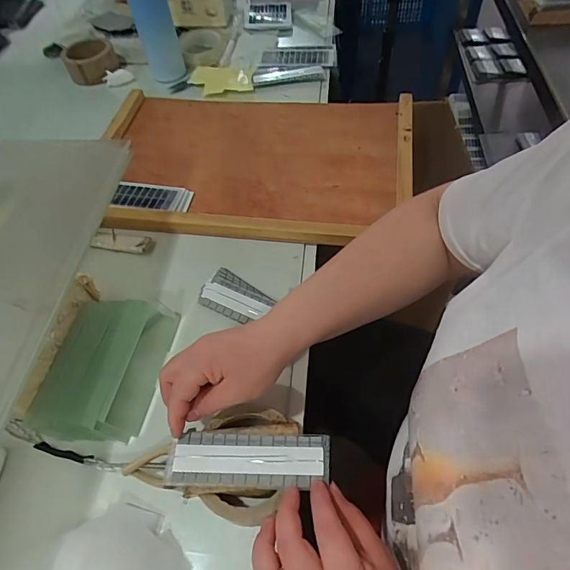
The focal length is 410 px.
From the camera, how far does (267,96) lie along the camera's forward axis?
0.726 metres

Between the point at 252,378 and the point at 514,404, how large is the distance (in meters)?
0.189

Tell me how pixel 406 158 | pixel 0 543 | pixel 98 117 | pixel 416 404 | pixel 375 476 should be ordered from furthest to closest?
pixel 98 117
pixel 406 158
pixel 375 476
pixel 0 543
pixel 416 404

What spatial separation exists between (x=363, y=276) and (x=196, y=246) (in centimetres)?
27.8

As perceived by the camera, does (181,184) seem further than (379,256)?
Yes

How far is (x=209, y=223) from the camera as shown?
54.1 centimetres

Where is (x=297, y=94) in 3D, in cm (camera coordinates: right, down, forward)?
(2.2, -33.0, 71.7)

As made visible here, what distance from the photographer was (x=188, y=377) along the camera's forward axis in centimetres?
34.2

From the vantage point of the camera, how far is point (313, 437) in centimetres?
35.7

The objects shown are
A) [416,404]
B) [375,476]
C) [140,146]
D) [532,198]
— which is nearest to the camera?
[532,198]

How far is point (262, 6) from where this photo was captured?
0.897 meters

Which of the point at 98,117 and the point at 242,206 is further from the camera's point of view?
the point at 98,117

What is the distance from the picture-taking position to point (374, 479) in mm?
531

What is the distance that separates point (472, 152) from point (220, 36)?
1014 millimetres

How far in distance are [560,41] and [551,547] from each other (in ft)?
3.637

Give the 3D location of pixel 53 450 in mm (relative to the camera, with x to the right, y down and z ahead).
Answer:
(-223, 159, 399)

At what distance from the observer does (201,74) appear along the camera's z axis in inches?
30.07

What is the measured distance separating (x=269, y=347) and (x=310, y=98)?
0.530 metres

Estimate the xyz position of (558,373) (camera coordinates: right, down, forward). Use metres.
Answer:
(0.148, 0.048, 0.225)

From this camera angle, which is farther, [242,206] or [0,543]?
[242,206]

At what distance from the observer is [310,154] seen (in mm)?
629

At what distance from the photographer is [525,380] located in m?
0.240

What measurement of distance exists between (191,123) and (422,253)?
1.592 ft
